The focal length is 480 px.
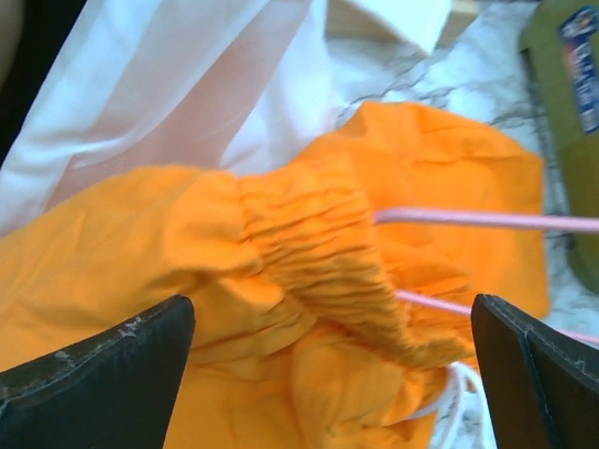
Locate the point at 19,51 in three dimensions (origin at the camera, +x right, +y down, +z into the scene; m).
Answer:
(-0.110, -0.069, 0.206)

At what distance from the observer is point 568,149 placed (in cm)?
45.3

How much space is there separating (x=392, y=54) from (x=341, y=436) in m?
0.358

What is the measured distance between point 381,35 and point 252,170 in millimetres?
190

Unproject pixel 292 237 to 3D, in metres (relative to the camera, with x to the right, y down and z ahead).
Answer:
(-0.002, 0.004, 0.162)

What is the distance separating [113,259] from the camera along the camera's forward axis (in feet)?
0.522

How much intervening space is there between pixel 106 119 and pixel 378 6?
288mm

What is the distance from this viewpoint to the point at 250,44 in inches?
8.67

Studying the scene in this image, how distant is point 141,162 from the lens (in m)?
0.221

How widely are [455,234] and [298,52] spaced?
19.3 centimetres

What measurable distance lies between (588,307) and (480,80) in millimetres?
265

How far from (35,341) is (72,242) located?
34 mm

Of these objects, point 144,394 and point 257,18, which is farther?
point 257,18

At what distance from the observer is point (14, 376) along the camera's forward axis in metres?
0.088

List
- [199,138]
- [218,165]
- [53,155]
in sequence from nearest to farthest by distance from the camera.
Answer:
1. [53,155]
2. [199,138]
3. [218,165]

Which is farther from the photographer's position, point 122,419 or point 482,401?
point 482,401

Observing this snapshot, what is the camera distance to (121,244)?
6.31 inches

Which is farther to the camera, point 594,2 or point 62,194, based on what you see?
point 594,2

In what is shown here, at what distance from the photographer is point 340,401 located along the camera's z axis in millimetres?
216

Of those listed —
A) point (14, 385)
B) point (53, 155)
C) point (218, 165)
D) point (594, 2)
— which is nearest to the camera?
point (14, 385)

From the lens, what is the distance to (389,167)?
0.320 m

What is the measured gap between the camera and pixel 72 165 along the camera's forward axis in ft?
0.625

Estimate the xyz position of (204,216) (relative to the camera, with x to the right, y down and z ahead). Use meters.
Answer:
(-0.030, -0.003, 0.161)
